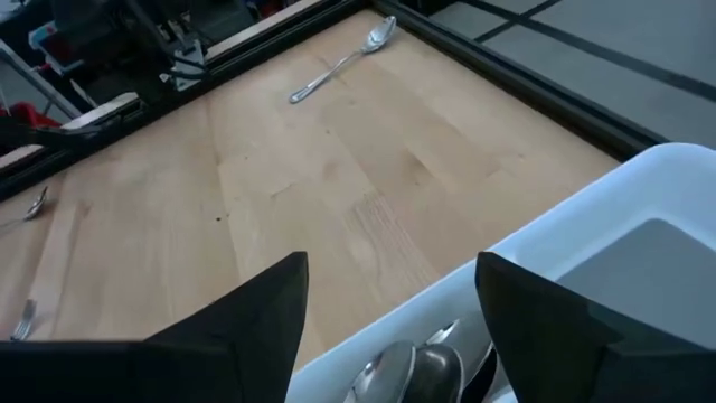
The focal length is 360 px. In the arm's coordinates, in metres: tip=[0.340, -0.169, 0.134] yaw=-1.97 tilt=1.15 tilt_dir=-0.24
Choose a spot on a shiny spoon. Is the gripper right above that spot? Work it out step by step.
Shiny spoon: pixel (436, 381)
Going straight down, the gripper lands at: (443, 366)
Gap right in the picture ≈ -0.004 m
Gap up in the picture ≈ -0.006 m
Picture right, in the arm's axes = (cos(yaw), sin(yaw)) = (cos(-1.97), sin(-1.97)) = (-0.389, -0.921)
Picture up, in the arm's axes = (-sin(yaw), cos(yaw)) = (0.921, -0.389)
Move = gap right × picture right + gap up × picture up = -0.004 × (-0.389, -0.921) + (-0.006) × (0.921, -0.389) = (-0.004, 0.006) m
Goal = tip + move = (0.340, -0.169) + (-0.004, 0.006) = (0.336, -0.163) m
Distance to move = √((-0.004)² + 0.006²) = 0.007 m
Lined up (within 0.02 m)? 0.007 < 0.02, so yes
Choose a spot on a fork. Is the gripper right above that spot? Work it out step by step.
Fork: pixel (18, 331)
Going straight down, the gripper lands at: (443, 366)
Gap right in the picture ≈ -0.409 m
Gap up in the picture ≈ 0.089 m
Picture right, in the arm's axes = (cos(yaw), sin(yaw)) = (cos(-1.97), sin(-1.97)) = (-0.389, -0.921)
Picture up, in the arm's axes = (-sin(yaw), cos(yaw)) = (0.921, -0.389)
Move = gap right × picture right + gap up × picture up = -0.409 × (-0.389, -0.921) + 0.089 × (0.921, -0.389) = (0.241, 0.342) m
Goal = tip + move = (0.340, -0.169) + (0.241, 0.342) = (0.581, 0.173) m
Distance to move = √(0.241² + 0.342²) = 0.418 m
Lined up (within 0.02 m)? 0.418 ≥ 0.02, so no
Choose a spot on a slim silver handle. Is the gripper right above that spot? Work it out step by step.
Slim silver handle: pixel (297, 96)
Going straight down, the gripper lands at: (443, 366)
Gap right in the picture ≈ -0.142 m
Gap up in the picture ≈ 0.370 m
Picture right, in the arm's axes = (cos(yaw), sin(yaw)) = (cos(-1.97), sin(-1.97)) = (-0.389, -0.921)
Picture up, in the arm's axes = (-sin(yaw), cos(yaw)) = (0.921, -0.389)
Move = gap right × picture right + gap up × picture up = -0.142 × (-0.389, -0.921) + 0.370 × (0.921, -0.389) = (0.396, -0.013) m
Goal = tip + move = (0.340, -0.169) + (0.396, -0.013) = (0.736, -0.182) m
Distance to move = √(0.396² + (-0.013)²) = 0.396 m
Lined up (within 0.02 m)? 0.396 ≥ 0.02, so no
